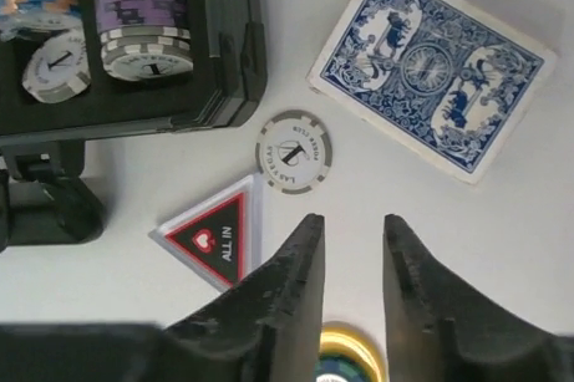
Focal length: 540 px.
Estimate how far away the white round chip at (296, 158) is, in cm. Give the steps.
Physical size ≈ 4.0 cm
Endpoints: (278, 116), (310, 191)
Apparent size = √((310 − 278)² + (191 − 116)²) = 82 px
Distance = focal length × physical size / apparent size = 540 × 4.0 / 82 = 26.3 cm
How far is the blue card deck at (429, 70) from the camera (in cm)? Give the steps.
Physical size ≈ 8.8 cm
Endpoints: (341, 19), (517, 121)
Apparent size = √((517 − 341)² + (121 − 19)²) = 203 px
Distance = focal length × physical size / apparent size = 540 × 8.8 / 203 = 23.4 cm
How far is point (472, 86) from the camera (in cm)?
22.4
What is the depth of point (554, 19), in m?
0.230
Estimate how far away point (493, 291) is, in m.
0.245
